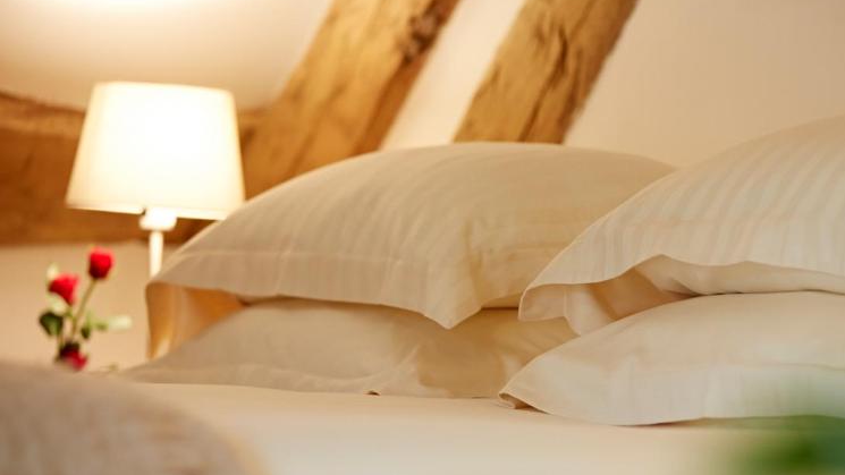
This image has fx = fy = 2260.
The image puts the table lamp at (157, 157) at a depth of three hundred twenty-seven centimetres.
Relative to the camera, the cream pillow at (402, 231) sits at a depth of two hundred forty-seven centimetres.
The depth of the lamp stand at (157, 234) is three hundred thirty-four centimetres.
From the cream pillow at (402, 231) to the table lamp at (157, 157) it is ninety-two centimetres.
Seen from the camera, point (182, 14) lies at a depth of three hundred forty-four centimetres.
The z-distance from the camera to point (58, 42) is three hundred thirty-seven centimetres.
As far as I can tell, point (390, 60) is three hundred forty-three centimetres from the camera.
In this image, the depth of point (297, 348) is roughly two hundred fifty-six centimetres.
